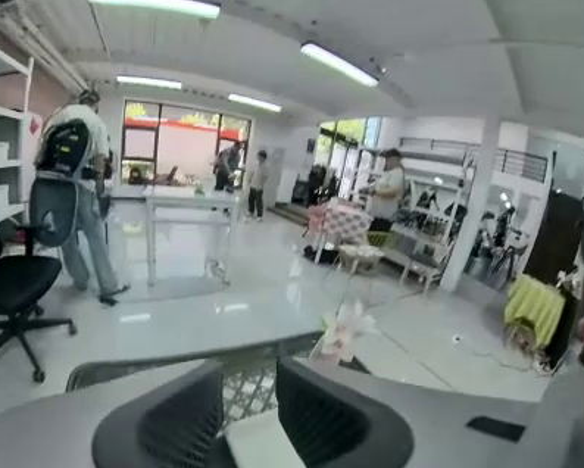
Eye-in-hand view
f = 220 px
Input: What's the distance between point 415,309 and point 421,109? (in metres)
Output: Approx. 3.66 m
Input: distance camera point 216,56
(in metres)
Output: Approx. 3.00 m
Input: Find out if point 421,109 is farther than 2 m from the camera
(Y/N)
Output: Y
Input: How far is point 317,64 to point 272,106? (in metres)
Output: Approx. 2.00 m
Input: Depth reading at point 99,234? (in metres)
Output: Approx. 1.20 m
